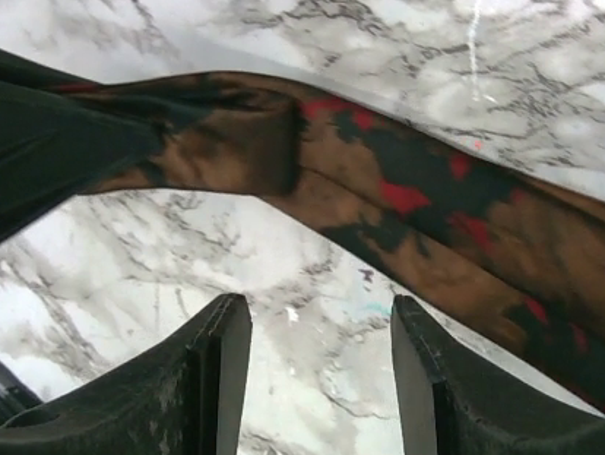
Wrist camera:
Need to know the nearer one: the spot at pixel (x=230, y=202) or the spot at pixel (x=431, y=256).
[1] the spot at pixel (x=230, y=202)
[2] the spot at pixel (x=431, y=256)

[2] the spot at pixel (x=431, y=256)

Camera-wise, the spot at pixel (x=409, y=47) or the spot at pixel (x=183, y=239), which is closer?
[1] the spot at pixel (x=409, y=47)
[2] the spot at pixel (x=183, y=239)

[1] the spot at pixel (x=409, y=47)

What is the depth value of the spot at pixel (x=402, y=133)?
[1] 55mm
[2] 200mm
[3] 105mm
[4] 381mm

[2] 200mm

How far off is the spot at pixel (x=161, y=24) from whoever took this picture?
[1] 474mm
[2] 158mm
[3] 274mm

[3] 274mm

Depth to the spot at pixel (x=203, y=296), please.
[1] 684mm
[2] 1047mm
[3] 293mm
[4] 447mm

[3] 293mm

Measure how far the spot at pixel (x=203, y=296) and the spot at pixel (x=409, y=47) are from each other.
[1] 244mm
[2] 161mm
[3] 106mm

[2] 161mm

